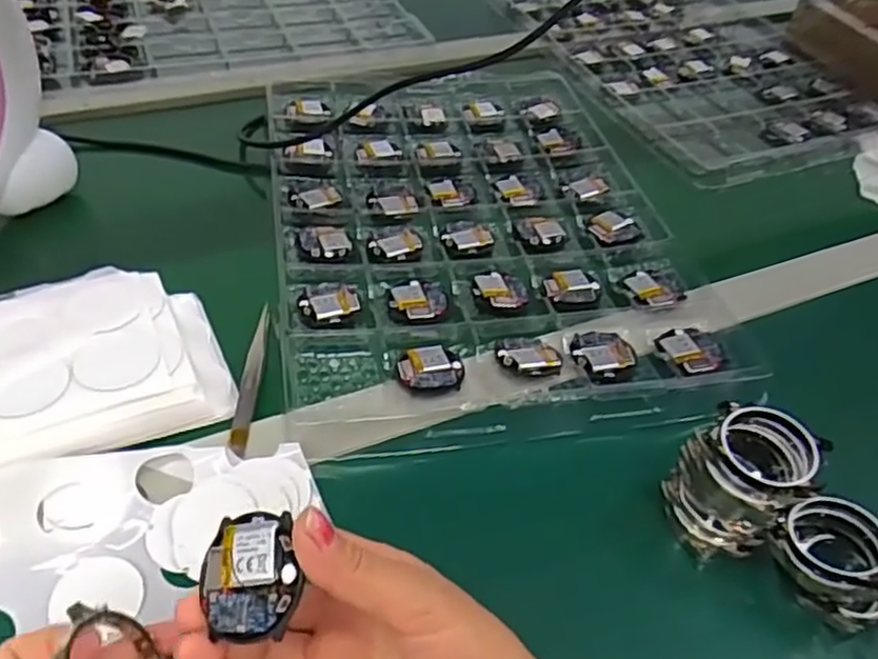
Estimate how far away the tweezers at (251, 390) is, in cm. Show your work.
Edge pixels: (267, 304), (236, 454)
Real span across the view ≈ 9.5 cm
Span in pixels = sqrt((267 - 236)^2 + (454 - 304)^2) = 153 px
Focal length ≈ 730 px
Depth = focal length * real span / span in pixels = 730 * 9.5 / 153 = 45.3 cm
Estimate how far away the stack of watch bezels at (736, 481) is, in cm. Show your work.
Edge pixels: (680, 540), (800, 421)
Real span across the view ≈ 8.6 cm
Span in pixels = sqrt((800 - 680)^2 + (540 - 421)^2) = 169 px
Depth = focal length * real span / span in pixels = 730 * 8.6 / 169 = 37.1 cm
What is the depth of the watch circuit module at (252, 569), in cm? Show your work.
Edge pixels: (253, 511), (253, 642)
Real span across the view ≈ 4.6 cm
Span in pixels = 642 - 511 = 131 px
Depth = focal length * real span / span in pixels = 730 * 4.6 / 131 = 25.6 cm
